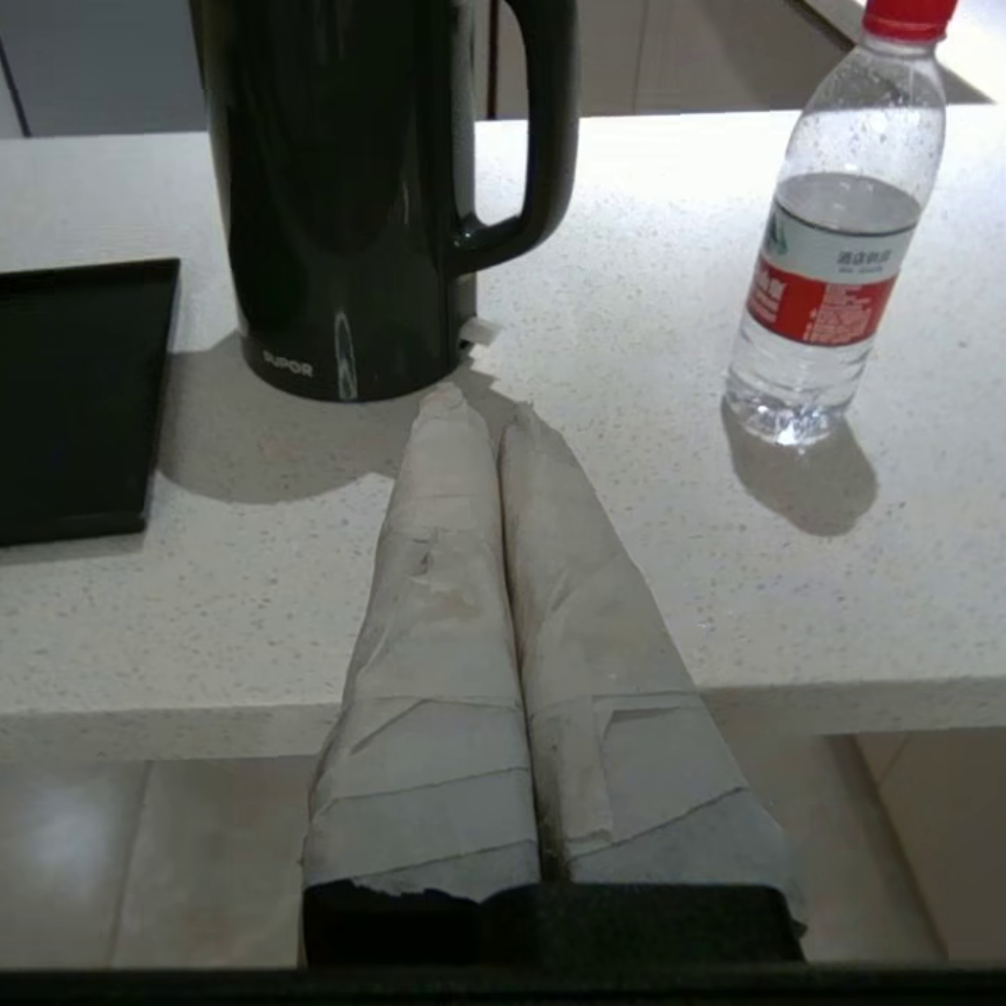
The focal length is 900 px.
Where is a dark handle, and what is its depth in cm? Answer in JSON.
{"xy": [489, 242], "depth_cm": 44.3}
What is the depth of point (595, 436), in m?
0.451
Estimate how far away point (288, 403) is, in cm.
47.7
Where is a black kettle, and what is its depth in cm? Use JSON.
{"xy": [334, 74], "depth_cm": 38.1}
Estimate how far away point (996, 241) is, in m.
0.590
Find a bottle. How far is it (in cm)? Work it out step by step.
Position in the image: (868, 137)
Edge pixels: (774, 196), (911, 234)
Span in pixels = √((911 − 774)² + (234 − 196)²) = 142 px
Actual span ≈ 5.9 cm
Depth = focal length × actual span / span in pixels = 900 × 5.9 / 142 = 37.4 cm
